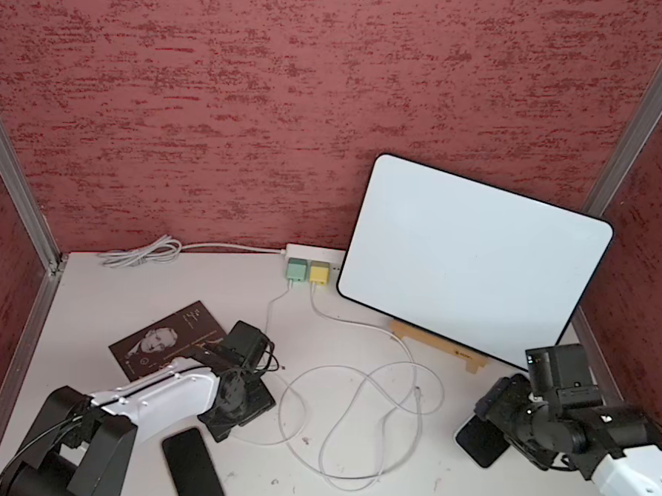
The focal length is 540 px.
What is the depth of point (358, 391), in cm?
101.2
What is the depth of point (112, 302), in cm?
116.5
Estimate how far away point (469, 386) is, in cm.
102.6
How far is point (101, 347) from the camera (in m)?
1.061
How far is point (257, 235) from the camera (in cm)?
122.3
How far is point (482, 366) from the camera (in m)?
1.015
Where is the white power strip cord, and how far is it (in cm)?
(161, 249), 122.0 cm
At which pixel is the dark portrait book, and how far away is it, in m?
(192, 328), 1.089 m
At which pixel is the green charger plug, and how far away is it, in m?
(296, 268), 1.182 m
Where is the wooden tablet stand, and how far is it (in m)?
(475, 360), 1.011 m
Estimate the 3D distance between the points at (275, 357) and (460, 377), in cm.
42.0
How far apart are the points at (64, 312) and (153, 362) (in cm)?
25.8
